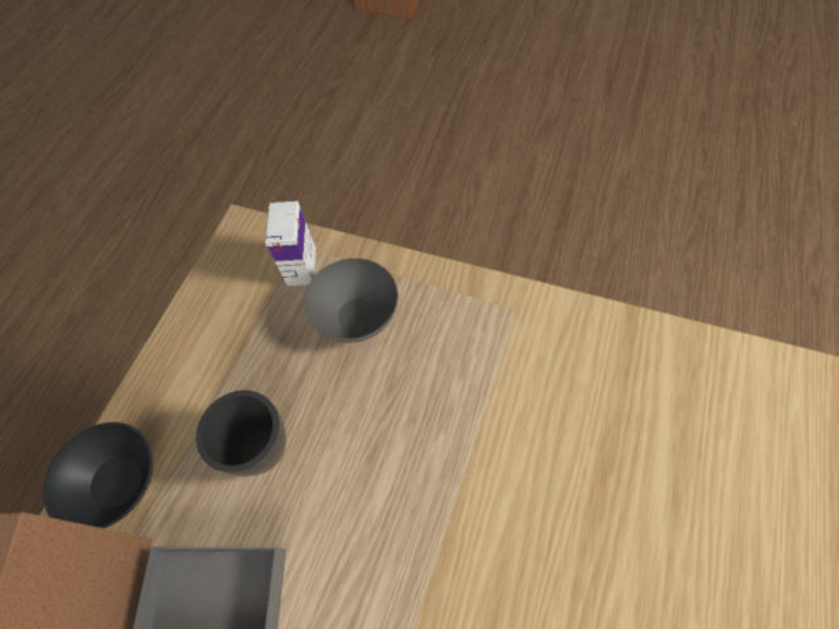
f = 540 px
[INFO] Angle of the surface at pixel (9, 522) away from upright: 89 degrees
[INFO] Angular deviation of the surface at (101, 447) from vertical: 43 degrees
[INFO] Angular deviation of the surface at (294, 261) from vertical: 0 degrees
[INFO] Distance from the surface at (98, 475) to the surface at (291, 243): 25 cm
